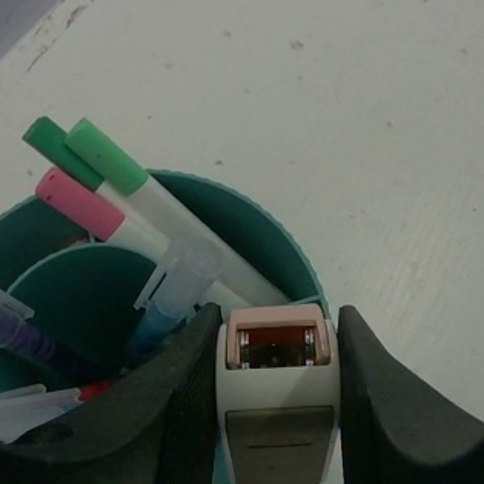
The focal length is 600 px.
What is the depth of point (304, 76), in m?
0.37
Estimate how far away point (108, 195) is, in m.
0.22
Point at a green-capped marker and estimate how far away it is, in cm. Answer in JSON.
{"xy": [43, 134], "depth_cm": 21.0}
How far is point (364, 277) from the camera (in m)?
0.31
